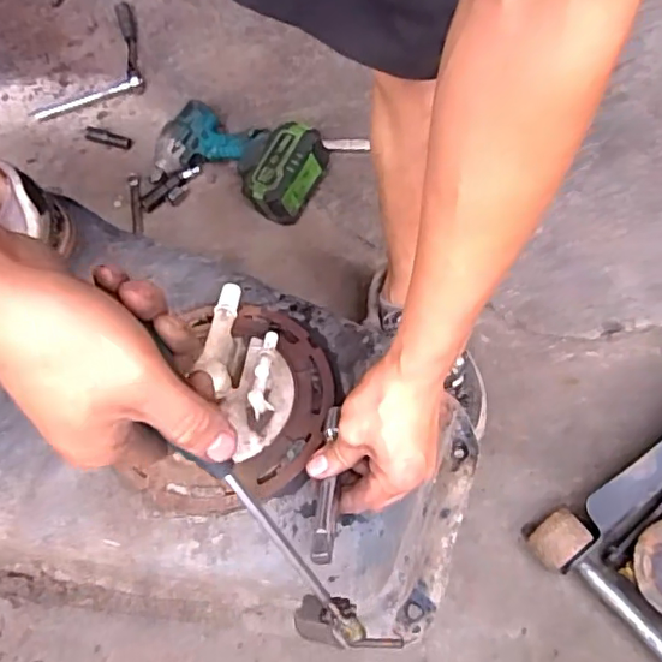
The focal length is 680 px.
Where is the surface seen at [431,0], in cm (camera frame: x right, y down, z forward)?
(7.0, -22.0, 47.9)

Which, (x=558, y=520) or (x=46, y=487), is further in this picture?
(x=558, y=520)

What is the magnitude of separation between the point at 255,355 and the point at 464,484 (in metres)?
0.226

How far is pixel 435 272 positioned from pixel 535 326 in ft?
1.910

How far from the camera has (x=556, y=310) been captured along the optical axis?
909 mm

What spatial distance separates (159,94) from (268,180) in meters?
0.362

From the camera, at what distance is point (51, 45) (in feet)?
4.471

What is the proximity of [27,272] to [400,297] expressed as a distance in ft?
1.862

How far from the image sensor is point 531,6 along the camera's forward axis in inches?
10.56

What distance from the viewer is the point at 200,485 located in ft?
1.680

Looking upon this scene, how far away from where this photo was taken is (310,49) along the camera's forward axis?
1.177m

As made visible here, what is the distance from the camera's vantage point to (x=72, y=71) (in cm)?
131.6

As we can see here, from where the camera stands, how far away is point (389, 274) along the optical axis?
0.827 metres

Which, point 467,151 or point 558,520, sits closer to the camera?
point 467,151

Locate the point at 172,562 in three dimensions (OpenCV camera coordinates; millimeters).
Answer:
(-118, 176, 506)

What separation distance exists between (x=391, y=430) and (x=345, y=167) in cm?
70.8

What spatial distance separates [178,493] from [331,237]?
59.6 cm

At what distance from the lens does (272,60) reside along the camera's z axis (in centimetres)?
121.1

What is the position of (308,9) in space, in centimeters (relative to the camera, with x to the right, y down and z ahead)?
(-1.4, -22.6, 51.0)

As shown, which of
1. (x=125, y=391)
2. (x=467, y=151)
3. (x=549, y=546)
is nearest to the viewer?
(x=125, y=391)

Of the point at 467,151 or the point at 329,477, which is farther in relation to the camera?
the point at 329,477

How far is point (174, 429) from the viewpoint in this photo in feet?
0.971

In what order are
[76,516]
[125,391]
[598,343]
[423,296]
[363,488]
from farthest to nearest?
[598,343] → [76,516] → [363,488] → [423,296] → [125,391]
